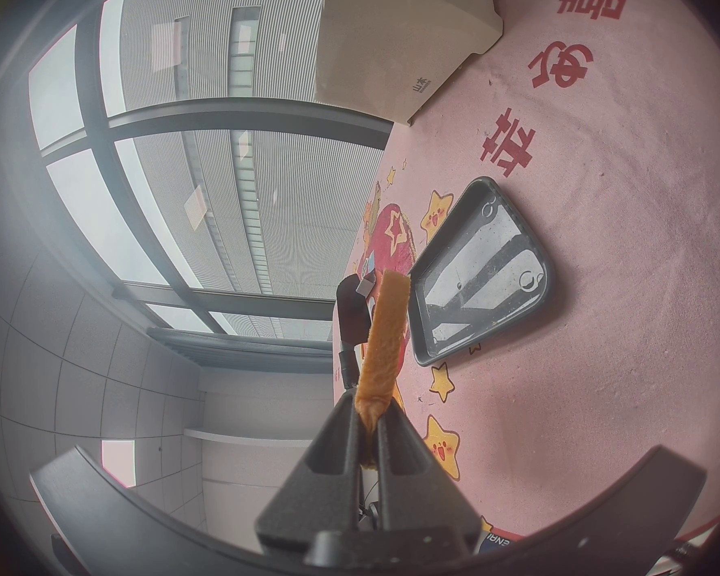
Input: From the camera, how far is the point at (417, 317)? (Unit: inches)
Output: Roughly 8.9 in.
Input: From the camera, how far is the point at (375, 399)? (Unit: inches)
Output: Roughly 2.6 in.
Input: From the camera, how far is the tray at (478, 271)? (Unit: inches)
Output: Roughly 5.7 in.
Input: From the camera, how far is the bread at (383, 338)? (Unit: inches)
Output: Roughly 2.9 in.
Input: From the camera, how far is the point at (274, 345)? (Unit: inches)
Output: Roughly 86.3 in.
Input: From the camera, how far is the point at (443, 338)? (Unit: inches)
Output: Roughly 7.0 in.
